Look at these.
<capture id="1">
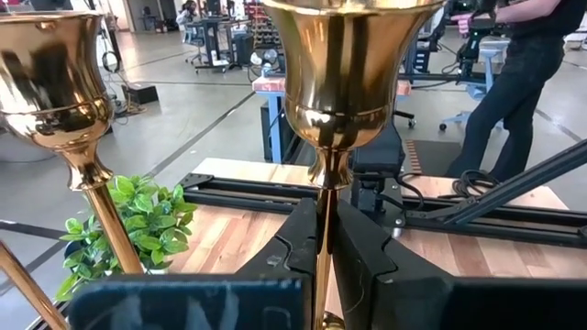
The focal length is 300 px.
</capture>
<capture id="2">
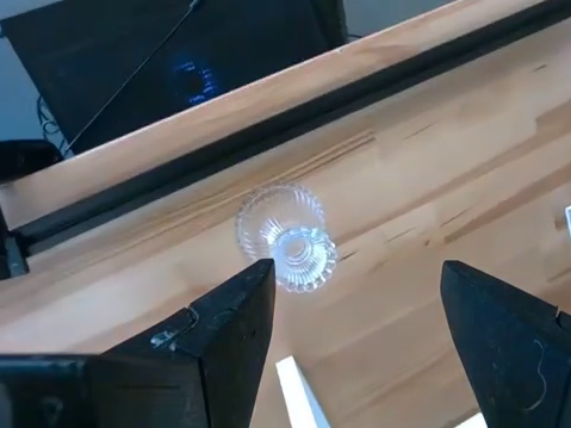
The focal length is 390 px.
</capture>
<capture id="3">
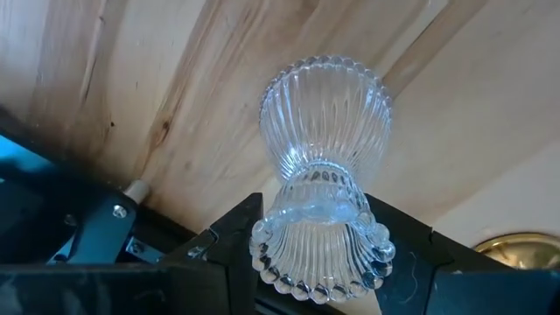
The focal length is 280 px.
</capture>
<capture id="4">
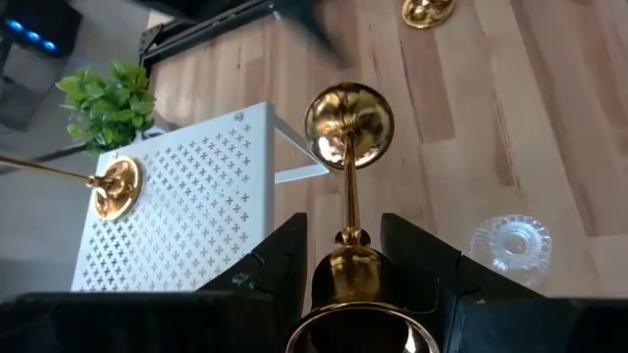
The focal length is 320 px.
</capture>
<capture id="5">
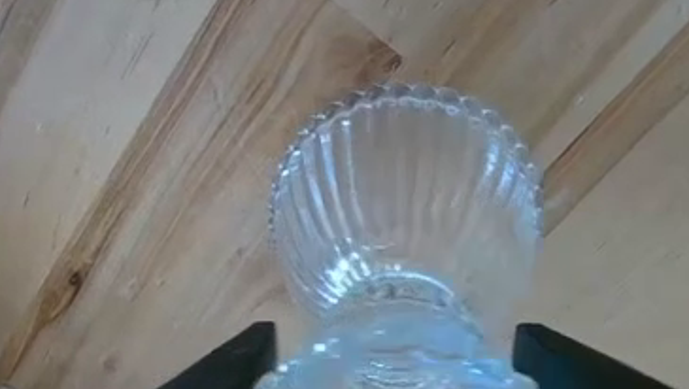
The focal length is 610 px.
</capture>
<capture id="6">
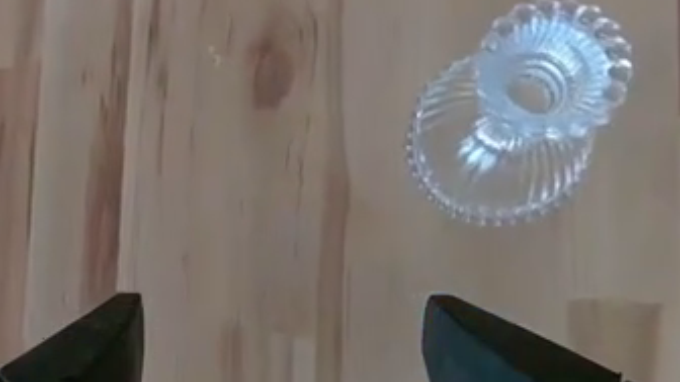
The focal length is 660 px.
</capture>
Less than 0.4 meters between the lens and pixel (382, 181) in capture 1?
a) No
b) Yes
a)

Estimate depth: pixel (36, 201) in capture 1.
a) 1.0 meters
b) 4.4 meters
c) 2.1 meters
c)

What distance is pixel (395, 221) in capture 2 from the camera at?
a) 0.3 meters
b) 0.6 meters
a)

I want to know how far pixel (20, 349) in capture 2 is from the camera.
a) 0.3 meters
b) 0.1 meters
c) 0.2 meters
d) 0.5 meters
a)

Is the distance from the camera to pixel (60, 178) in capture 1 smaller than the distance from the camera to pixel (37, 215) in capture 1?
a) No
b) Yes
a)

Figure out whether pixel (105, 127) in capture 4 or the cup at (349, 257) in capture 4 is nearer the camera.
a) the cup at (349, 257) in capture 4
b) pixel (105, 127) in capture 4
a)

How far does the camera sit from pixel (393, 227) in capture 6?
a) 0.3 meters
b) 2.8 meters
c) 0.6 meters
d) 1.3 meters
a)

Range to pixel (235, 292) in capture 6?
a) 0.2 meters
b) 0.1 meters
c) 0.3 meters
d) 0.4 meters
c)

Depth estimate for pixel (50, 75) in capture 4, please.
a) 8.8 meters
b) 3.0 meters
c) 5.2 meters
b)

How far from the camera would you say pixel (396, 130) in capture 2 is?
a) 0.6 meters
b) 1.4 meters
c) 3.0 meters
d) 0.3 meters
d)

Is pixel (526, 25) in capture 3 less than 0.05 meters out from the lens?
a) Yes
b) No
b)

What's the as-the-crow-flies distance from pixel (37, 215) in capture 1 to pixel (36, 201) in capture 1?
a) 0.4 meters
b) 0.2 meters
b)

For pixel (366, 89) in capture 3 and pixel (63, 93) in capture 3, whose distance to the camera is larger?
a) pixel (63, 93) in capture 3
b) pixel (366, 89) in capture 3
a)

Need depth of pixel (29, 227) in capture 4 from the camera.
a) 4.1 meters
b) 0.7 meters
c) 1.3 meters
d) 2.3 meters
d)

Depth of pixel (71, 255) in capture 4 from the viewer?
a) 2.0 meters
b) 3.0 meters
a)

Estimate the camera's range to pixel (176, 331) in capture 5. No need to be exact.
0.2 meters

